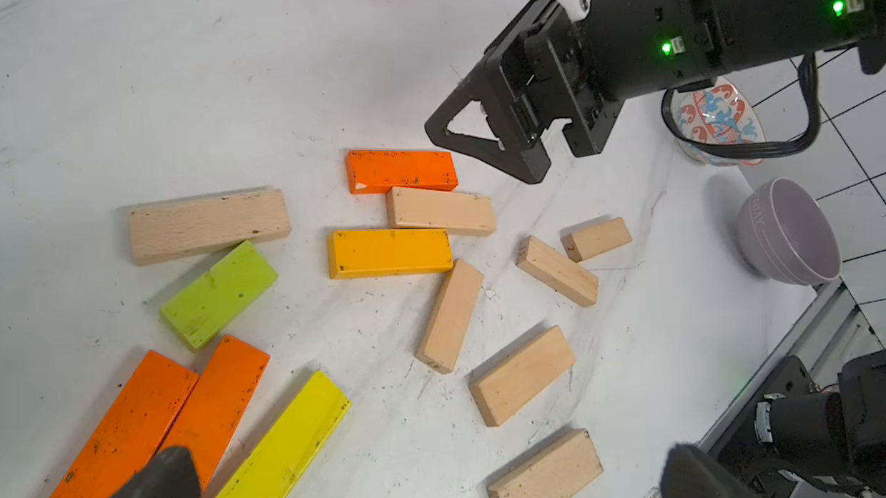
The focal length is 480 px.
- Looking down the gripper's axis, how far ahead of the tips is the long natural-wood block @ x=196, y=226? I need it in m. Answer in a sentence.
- Looking down the gripper's axis, the fingertips are behind the long natural-wood block @ x=196, y=226 by 0.187m.
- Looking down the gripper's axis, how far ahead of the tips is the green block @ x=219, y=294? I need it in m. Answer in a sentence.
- Looking down the gripper's axis, the fingertips are behind the green block @ x=219, y=294 by 0.161m.
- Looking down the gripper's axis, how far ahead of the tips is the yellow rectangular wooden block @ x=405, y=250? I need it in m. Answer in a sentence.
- Looking down the gripper's axis, the fingertips are behind the yellow rectangular wooden block @ x=405, y=250 by 0.229m.
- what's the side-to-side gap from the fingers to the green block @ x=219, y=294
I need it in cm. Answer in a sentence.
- The arm's lateral step to align the jaws with the green block @ x=219, y=294 is 11.4cm to the left.
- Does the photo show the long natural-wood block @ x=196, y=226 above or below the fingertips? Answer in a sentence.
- The long natural-wood block @ x=196, y=226 appears above the fingertips in the photo.
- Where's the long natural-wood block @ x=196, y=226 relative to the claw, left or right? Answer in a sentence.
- Relative to the gripper, the long natural-wood block @ x=196, y=226 is on the left.
